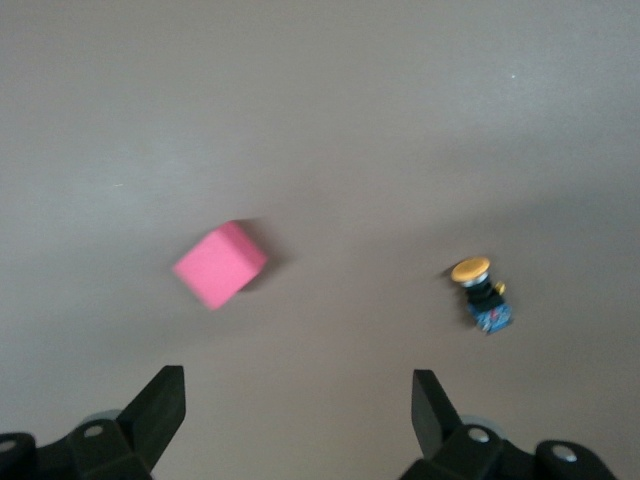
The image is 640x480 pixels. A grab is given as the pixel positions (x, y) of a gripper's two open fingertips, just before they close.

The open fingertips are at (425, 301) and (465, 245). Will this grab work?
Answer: No

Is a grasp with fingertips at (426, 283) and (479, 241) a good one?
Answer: No

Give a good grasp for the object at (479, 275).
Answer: [[455, 304], [507, 277]]

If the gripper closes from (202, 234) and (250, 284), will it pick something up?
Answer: Yes

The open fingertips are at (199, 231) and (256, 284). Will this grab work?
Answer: Yes

